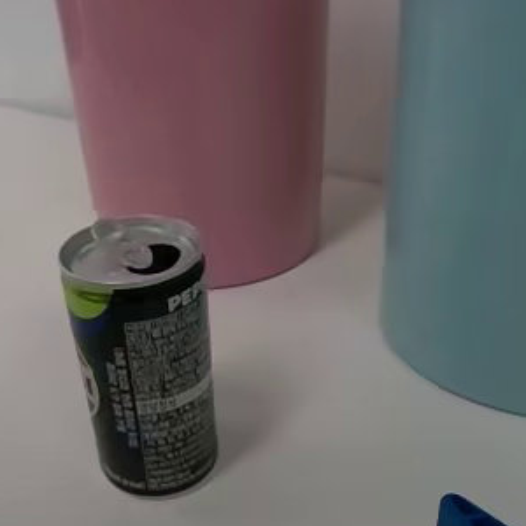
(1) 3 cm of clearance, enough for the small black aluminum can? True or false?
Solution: false
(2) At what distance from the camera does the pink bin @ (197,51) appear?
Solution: The depth of the pink bin @ (197,51) is 34.1 cm.
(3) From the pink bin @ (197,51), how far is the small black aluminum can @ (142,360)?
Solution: The direct distance between the pink bin @ (197,51) and the small black aluminum can works out to 17.9 cm.
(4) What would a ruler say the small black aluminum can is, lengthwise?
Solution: The object referred to as the small black aluminum can is roughly 11.2 cm long.
